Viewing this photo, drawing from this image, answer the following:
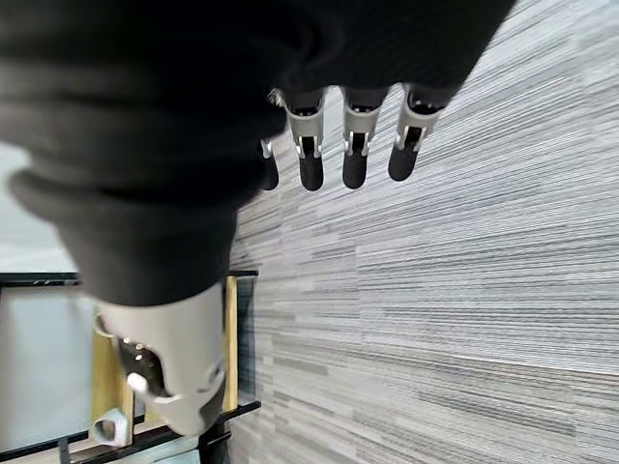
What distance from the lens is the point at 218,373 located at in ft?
0.254

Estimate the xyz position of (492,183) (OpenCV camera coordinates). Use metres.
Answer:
(0.340, -0.113, 0.526)

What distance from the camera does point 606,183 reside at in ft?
1.353

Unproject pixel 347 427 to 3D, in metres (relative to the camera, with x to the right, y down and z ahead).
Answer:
(0.122, 0.436, 0.735)

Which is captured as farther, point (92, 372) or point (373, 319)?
point (92, 372)

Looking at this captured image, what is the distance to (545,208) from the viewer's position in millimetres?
467

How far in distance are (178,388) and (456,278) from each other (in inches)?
23.41

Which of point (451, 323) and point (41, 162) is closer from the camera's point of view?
point (41, 162)

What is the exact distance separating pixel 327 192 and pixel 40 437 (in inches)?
43.58

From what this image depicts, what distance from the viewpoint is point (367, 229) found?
73.5cm

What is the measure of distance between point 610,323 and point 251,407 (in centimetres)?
95.0

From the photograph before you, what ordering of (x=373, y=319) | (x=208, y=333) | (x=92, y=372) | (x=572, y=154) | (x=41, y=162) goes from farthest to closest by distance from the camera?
1. (x=92, y=372)
2. (x=373, y=319)
3. (x=572, y=154)
4. (x=208, y=333)
5. (x=41, y=162)

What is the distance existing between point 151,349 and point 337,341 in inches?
30.12

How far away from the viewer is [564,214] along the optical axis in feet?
1.475

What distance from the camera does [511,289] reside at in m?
0.500

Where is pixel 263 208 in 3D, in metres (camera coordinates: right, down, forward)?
(-0.122, -0.146, 1.097)

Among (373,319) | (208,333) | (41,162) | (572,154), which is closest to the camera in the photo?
(41,162)

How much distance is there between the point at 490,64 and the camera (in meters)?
0.537

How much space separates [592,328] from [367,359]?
409 mm

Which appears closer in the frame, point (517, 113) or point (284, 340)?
point (517, 113)

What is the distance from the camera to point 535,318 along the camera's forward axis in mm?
474

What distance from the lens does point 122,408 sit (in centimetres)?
83.4

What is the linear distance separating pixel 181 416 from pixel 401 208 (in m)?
0.653
